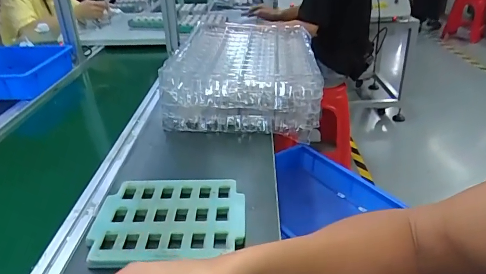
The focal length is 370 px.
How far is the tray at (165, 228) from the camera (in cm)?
57.1
